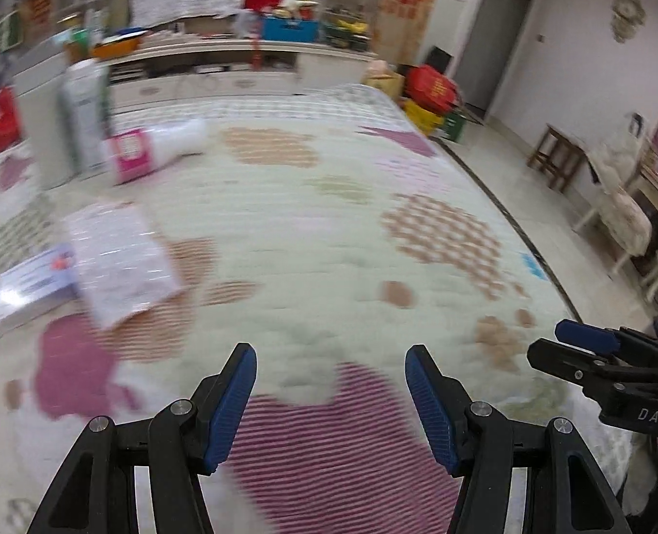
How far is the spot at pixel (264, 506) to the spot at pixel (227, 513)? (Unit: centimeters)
1.9 centimeters
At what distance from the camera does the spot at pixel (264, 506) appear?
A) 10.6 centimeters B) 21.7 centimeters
A
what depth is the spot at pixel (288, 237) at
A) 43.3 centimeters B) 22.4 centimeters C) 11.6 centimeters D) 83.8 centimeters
B
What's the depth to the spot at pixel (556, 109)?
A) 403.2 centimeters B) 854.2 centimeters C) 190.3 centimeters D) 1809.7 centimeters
C
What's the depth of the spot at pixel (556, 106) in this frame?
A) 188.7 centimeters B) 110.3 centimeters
A
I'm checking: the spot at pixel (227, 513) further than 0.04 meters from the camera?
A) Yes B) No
A
